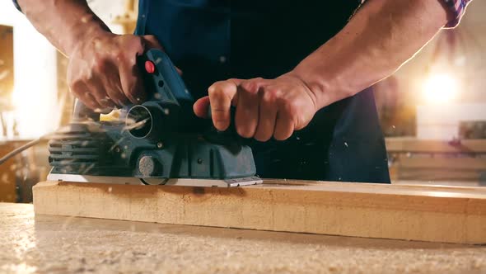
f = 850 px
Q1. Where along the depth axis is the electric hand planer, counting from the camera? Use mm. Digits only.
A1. 1157

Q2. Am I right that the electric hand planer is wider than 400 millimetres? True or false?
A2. false

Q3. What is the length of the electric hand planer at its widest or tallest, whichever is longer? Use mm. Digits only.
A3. 270

